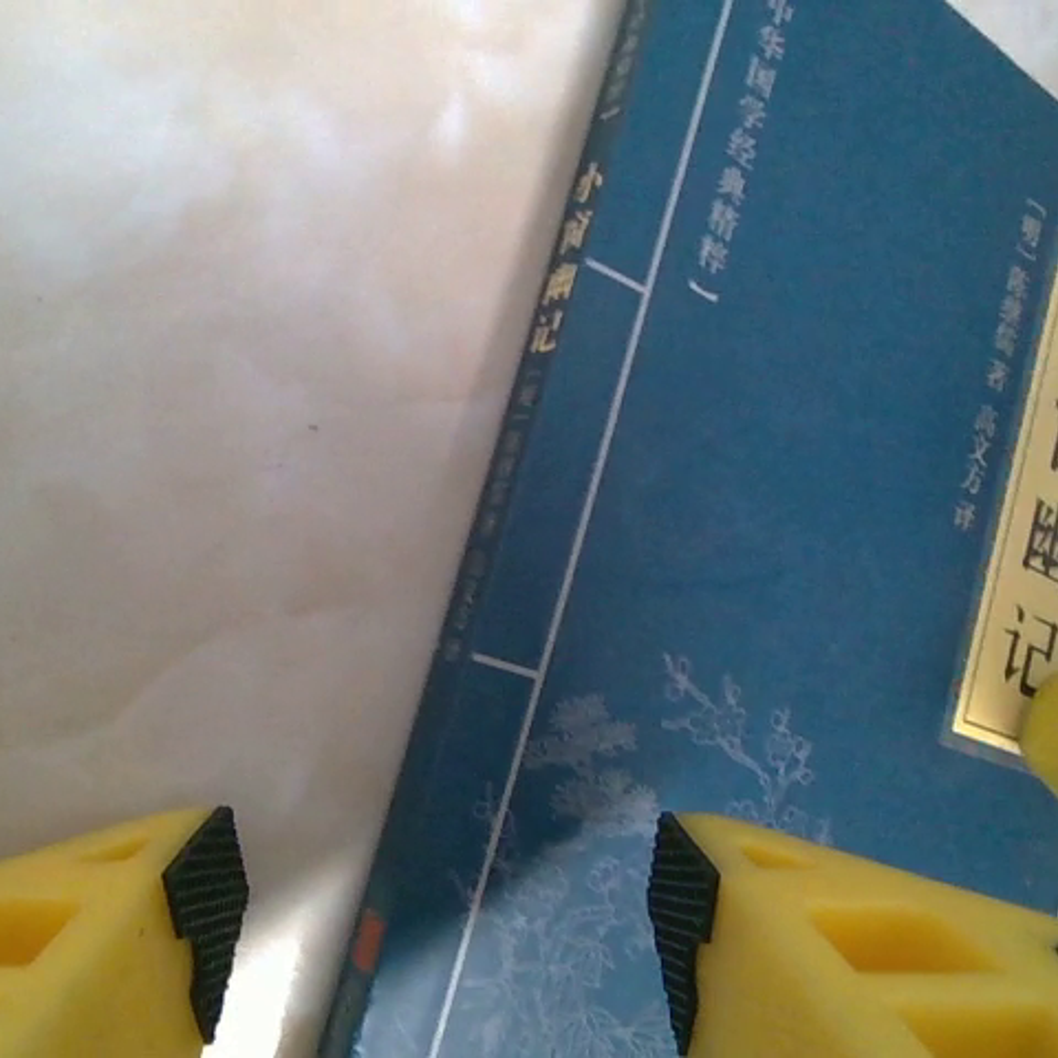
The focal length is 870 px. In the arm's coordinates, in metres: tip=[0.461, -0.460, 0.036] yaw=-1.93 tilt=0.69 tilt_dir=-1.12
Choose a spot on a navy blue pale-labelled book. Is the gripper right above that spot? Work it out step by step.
Navy blue pale-labelled book: at (781, 508)
Where the gripper would land: (430, 845)
Error right in the picture ≈ 0.050 m
Error up in the picture ≈ 0.039 m
Picture right, in the arm's axes = (cos(yaw), sin(yaw)) = (cos(-1.93), sin(-1.93)) = (-0.352, -0.936)
Picture up, in the arm's axes = (-sin(yaw), cos(yaw)) = (0.936, -0.352)
Move = error right · picture right + error up · picture up = 0.050 · (-0.352, -0.936) + 0.039 · (0.936, -0.352) = (0.019, -0.061) m
Target = tip + move = (0.461, -0.460) + (0.019, -0.061) = (0.480, -0.521) m
Distance to move = √(0.019² + (-0.061)²) = 0.064 m
Lined up (within 0.02 m)? 0.064 ≥ 0.02, so no
